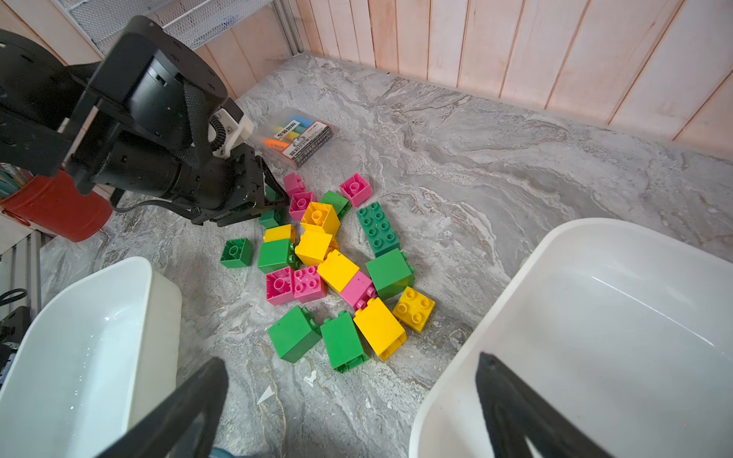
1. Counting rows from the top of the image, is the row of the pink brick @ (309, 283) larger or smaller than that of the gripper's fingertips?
smaller
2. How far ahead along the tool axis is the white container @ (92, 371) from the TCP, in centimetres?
14.9 cm
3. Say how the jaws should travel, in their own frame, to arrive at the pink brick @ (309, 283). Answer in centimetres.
left 4.1 cm, down 9.7 cm, forward 16.7 cm
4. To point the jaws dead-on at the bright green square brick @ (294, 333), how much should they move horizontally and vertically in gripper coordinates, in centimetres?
left 5.2 cm, down 11.6 cm
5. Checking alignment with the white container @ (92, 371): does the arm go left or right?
left
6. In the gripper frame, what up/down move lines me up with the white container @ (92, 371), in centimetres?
down 21.1 cm
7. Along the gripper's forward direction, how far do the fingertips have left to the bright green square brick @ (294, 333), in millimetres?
119 mm
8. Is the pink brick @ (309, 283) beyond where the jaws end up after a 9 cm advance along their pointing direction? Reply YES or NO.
YES
